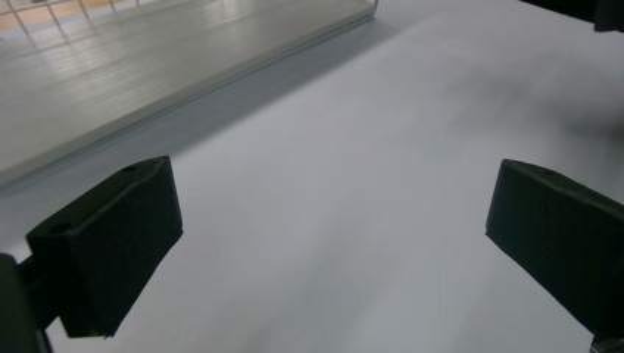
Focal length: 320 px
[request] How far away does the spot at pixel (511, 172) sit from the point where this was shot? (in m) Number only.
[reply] 0.081
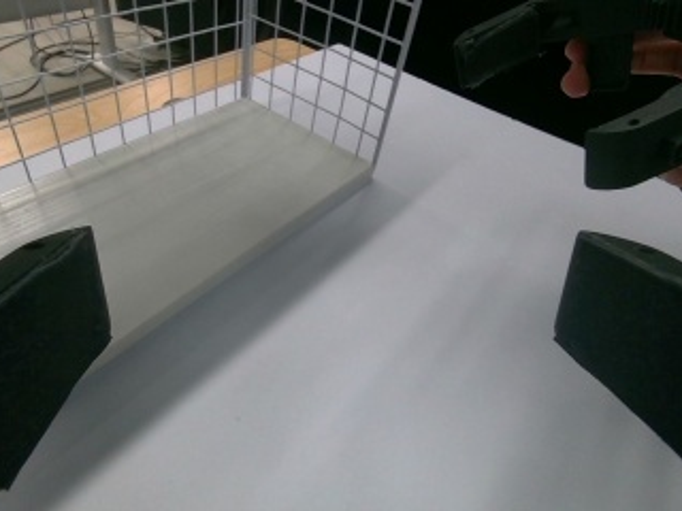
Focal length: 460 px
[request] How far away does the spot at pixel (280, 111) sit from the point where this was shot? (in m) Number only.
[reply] 0.456
